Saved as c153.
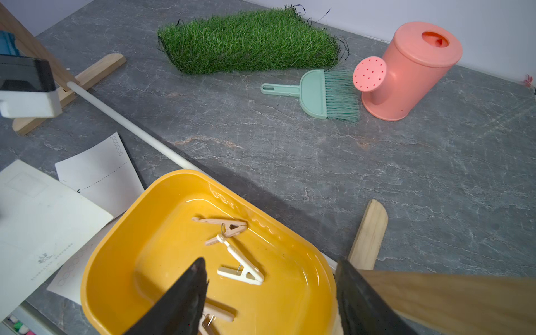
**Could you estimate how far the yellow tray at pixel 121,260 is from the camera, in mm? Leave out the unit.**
226

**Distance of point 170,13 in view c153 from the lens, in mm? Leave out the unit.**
510

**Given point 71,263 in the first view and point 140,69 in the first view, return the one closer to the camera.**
point 71,263 in the first view

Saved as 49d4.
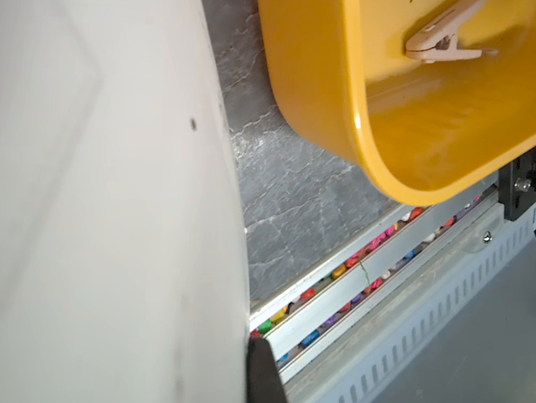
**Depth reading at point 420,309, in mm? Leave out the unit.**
298

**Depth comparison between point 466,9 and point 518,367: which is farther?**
point 518,367

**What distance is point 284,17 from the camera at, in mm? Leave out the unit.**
123

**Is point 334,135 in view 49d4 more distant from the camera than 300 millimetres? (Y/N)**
N

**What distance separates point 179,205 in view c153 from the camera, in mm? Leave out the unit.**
280

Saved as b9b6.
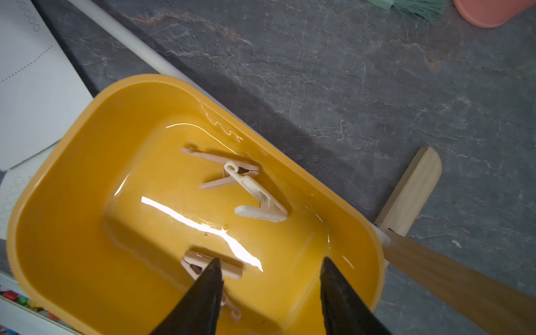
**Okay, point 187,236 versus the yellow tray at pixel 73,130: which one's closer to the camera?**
yellow tray at pixel 73,130

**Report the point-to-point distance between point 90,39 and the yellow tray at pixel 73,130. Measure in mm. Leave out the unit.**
128

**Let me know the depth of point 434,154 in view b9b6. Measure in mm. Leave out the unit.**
211

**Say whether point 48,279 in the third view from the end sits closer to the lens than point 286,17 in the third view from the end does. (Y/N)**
Y

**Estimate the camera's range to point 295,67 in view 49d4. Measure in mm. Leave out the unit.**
128

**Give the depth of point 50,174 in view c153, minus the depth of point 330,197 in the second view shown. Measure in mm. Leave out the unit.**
98

